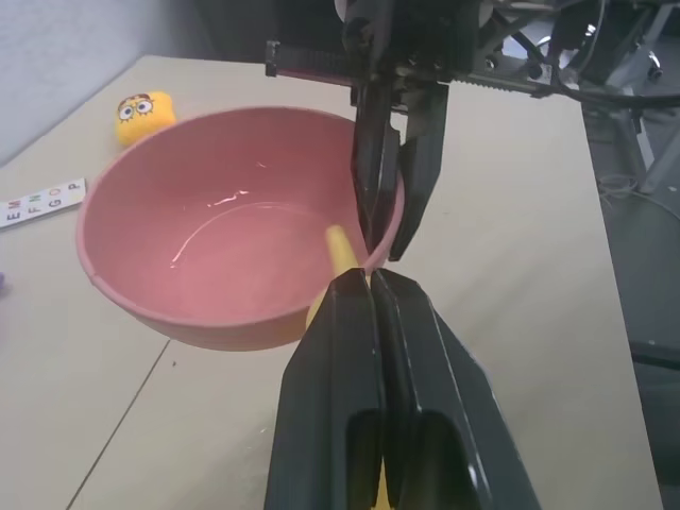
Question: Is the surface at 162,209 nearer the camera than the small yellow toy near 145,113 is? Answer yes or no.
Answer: yes

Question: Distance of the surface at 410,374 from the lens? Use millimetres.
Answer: roughly 61 mm

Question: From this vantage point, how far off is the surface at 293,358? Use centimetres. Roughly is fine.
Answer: roughly 7 cm

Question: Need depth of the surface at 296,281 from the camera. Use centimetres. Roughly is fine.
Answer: roughly 18 cm

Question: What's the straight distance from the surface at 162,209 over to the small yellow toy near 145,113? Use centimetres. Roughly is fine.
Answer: roughly 40 cm

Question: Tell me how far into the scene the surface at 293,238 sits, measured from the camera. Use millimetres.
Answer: roughly 200 mm

